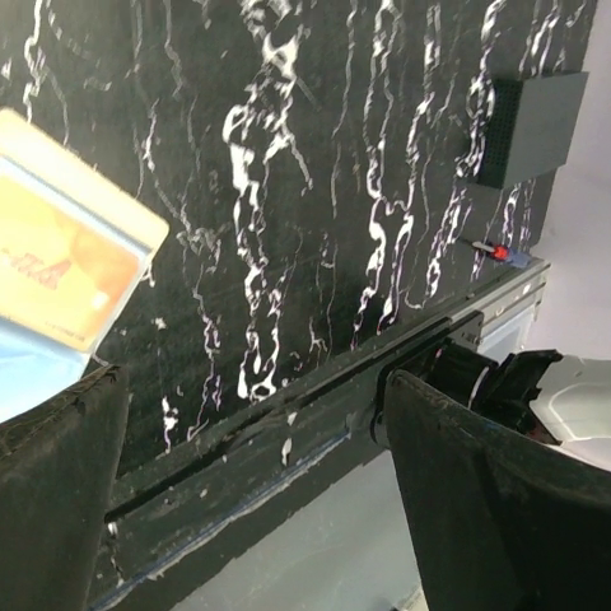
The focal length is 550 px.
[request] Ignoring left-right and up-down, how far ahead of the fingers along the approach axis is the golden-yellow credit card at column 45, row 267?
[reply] Estimated 0.097m.
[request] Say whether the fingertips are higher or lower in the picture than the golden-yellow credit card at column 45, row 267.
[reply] The fingertips are lower in the picture.
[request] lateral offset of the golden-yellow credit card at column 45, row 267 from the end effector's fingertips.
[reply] Best guess: 0.099m left.
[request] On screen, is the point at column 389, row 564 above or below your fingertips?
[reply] The point at column 389, row 564 appears below the fingertips in the photo.
